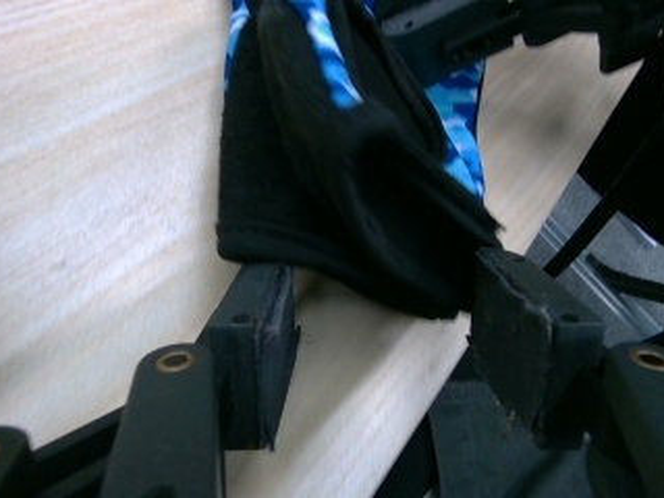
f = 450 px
> How far does the camera sit from pixel x=548, y=376?
(1) 69 mm
(2) 112 mm
1
> How much farther than pixel x=523, y=457 is pixel x=582, y=272 from the camera?
(1) 1143 mm
(2) 6423 mm
(3) 3613 mm
(4) 2033 mm
1
> How distant is pixel x=368, y=347 from pixel x=548, y=376?
(1) 26 mm
(2) 56 mm
(3) 6 mm
(4) 12 mm
2
> Could you work out the distance between pixel x=490, y=119 and pixel x=609, y=268?
(1) 329 mm
(2) 683 mm
(3) 159 mm
(4) 1415 mm
4
> I wonder if pixel x=555, y=393 is further away from the camera than pixel x=490, y=119.
(1) No
(2) Yes
1
> Given pixel x=609, y=268 and pixel x=368, y=347, return the one farther from the camera.
(1) pixel x=609, y=268
(2) pixel x=368, y=347
1
